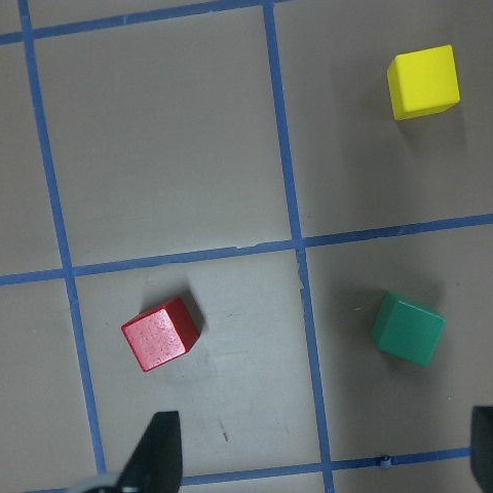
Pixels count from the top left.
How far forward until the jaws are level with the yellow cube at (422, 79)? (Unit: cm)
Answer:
27.8 cm
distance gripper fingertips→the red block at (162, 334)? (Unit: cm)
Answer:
31.3 cm
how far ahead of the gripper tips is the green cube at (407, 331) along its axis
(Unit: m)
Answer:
0.272 m
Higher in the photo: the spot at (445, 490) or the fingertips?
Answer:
the fingertips
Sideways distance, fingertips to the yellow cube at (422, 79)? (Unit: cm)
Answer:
10.5 cm right
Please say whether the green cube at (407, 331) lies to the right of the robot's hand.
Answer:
yes
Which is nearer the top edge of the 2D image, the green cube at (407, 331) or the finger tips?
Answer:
the green cube at (407, 331)
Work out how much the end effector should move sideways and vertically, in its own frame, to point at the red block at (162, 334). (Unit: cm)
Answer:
12.9 cm left, then 5.5 cm down
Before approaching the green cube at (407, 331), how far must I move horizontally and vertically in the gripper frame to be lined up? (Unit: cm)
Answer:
9.7 cm right, then 4.9 cm down
